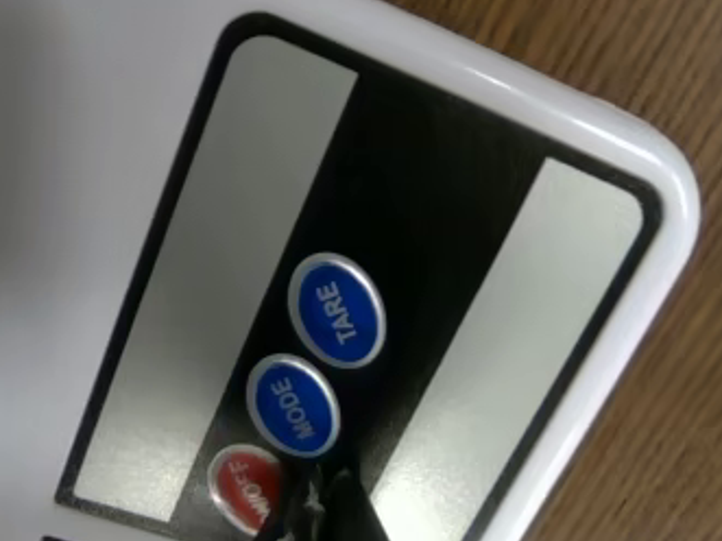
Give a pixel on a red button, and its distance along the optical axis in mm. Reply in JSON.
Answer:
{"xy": [238, 487], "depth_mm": 94}

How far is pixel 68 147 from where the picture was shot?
7.8 centimetres

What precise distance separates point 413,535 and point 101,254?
0.06 metres

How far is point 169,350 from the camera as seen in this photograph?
87 millimetres

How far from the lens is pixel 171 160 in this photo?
7.9cm

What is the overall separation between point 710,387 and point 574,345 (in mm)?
32

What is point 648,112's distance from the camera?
0.10m

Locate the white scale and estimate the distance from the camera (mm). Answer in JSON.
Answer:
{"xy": [555, 153], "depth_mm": 82}

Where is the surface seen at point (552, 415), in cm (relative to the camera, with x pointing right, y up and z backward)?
(2.5, -1.9, -9.3)

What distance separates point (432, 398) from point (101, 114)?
0.05m

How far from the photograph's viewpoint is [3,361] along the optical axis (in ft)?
0.28

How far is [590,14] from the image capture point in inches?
3.69

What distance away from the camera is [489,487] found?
96 mm

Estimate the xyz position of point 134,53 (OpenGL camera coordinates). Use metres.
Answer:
(-0.025, 0.024, -0.076)

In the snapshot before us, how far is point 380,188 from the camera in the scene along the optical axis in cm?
8.2

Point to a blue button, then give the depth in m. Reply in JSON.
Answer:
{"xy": [337, 308], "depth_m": 0.086}

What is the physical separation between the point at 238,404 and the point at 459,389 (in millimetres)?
28
